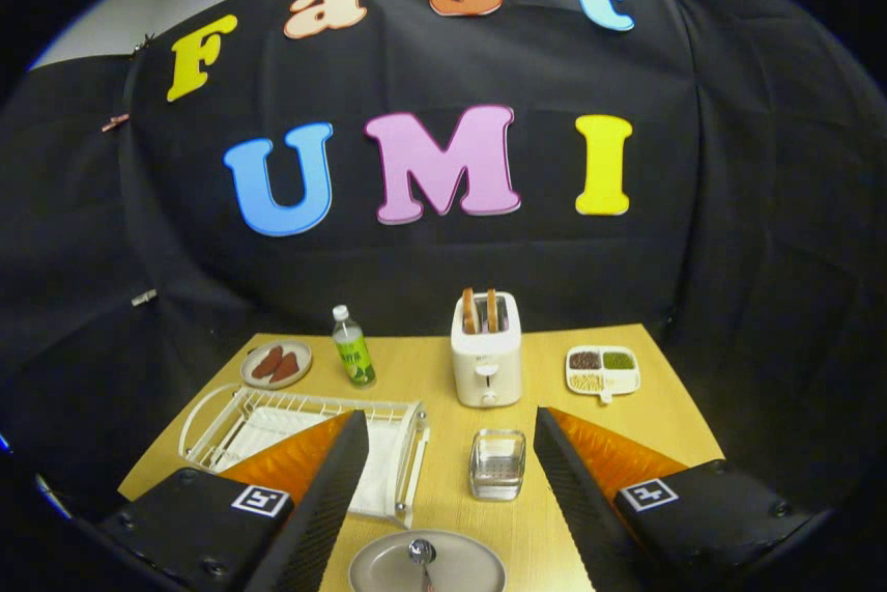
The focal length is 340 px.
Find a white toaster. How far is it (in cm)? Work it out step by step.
Pixel: (488, 356)
Opposite edges: (452, 350), (519, 349)
Size in pixels = sqrt((519 - 452)^2 + (350 - 349)^2) = 67 px
Physical size: about 10.6 cm
Distance = focal length * physical size / size in pixels = 340 * 10.6 / 67 = 53.8 cm
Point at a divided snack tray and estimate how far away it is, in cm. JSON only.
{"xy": [603, 373], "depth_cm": 58.8}
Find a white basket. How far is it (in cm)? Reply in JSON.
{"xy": [266, 415], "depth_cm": 54.9}
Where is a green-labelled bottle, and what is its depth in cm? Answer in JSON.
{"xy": [349, 342], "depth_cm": 59.5}
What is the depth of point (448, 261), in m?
0.819
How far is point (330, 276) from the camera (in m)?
0.829
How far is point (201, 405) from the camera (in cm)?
55.3
